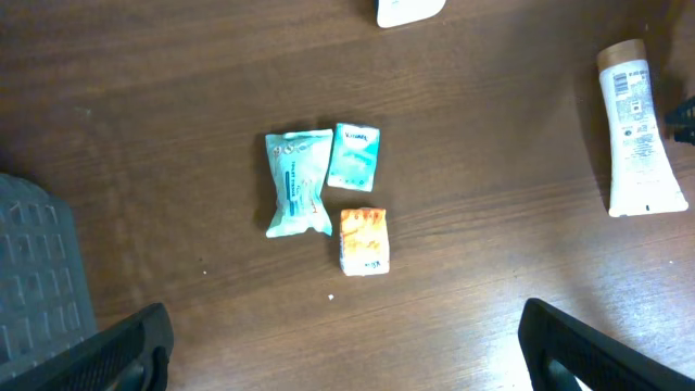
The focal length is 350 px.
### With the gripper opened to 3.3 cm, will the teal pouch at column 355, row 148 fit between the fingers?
No.

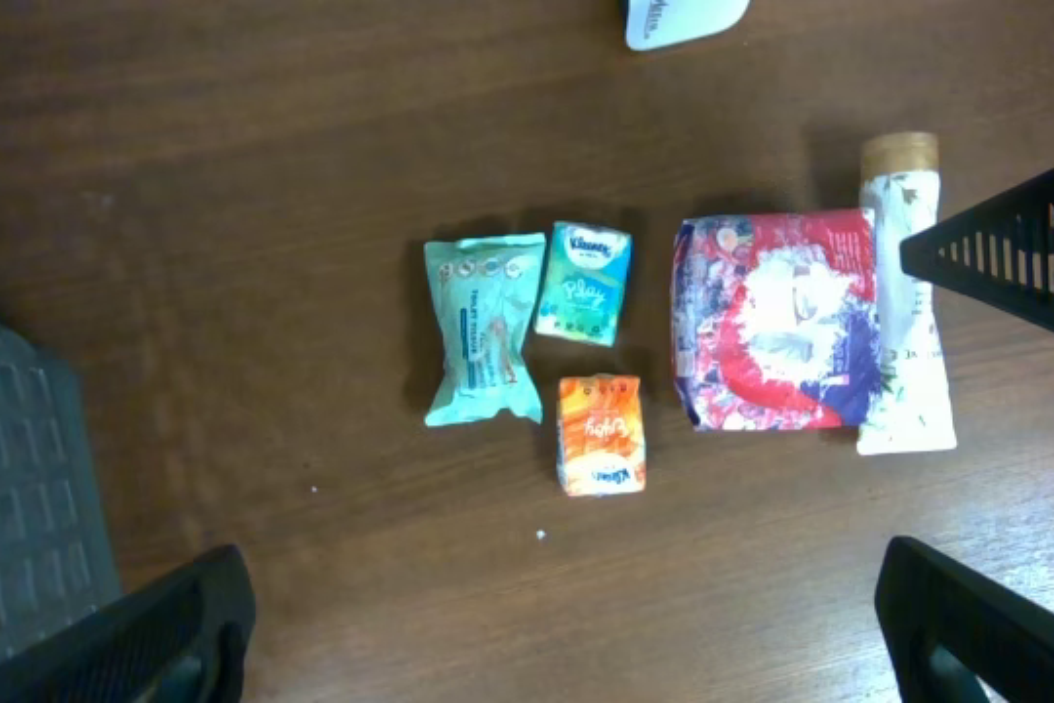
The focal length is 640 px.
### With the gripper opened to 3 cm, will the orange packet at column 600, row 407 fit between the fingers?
No.

